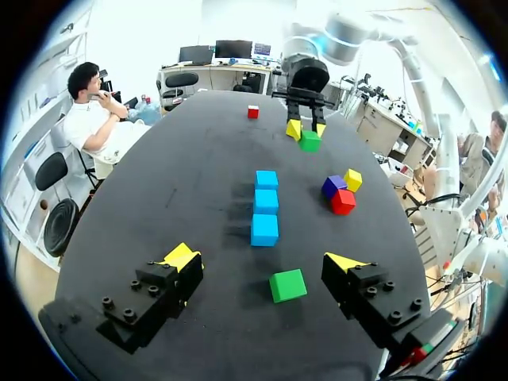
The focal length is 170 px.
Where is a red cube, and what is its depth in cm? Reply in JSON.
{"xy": [343, 202], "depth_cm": 24.2}
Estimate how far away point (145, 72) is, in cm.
151.1
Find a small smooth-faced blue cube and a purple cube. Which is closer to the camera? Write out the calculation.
Small smooth-faced blue cube: pixel (265, 198), depth ≈ 22.3 cm
Purple cube: pixel (334, 182), depth ≈ 26.9 cm
Comparison: 22.3 < 26.9
Closer to the camera: small smooth-faced blue cube
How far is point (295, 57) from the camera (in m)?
0.268
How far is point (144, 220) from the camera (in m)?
0.200
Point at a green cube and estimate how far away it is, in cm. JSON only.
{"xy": [286, 285], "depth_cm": 15.1}
